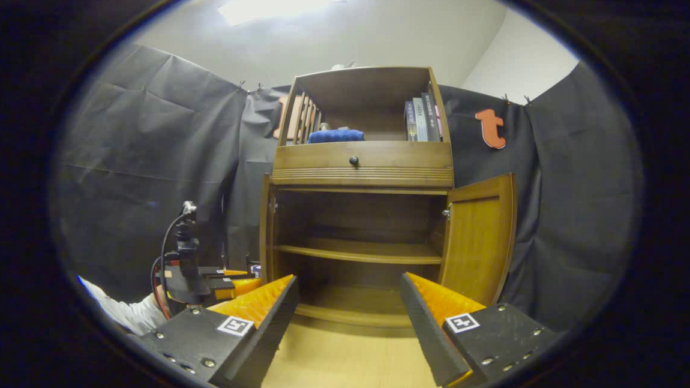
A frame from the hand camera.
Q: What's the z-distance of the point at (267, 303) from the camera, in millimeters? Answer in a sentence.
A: Looking through the camera, the point at (267, 303) is about 97 millimeters away.
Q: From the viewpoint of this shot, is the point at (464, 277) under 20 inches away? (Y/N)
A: Y
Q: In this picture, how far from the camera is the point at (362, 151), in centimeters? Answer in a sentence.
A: The camera sees the point at (362, 151) at a depth of 55.2 centimeters.
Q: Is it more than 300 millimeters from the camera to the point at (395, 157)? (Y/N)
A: Y
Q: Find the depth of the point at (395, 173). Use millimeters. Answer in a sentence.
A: The point at (395, 173) has a depth from the camera of 518 millimeters.
